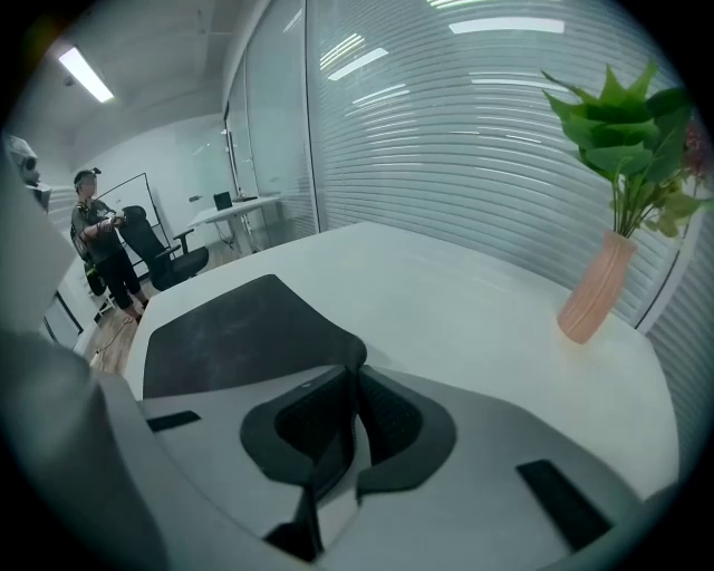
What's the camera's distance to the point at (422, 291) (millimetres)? About 237 millimetres.
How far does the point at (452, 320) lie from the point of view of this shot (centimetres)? 18.7 centimetres or so.
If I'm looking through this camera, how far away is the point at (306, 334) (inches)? Somewhere near 6.3 inches.
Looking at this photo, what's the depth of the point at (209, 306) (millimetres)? 191 millimetres from the camera.
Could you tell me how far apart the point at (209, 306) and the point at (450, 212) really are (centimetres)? Around 50.8 centimetres.
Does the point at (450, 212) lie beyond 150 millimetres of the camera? Yes.
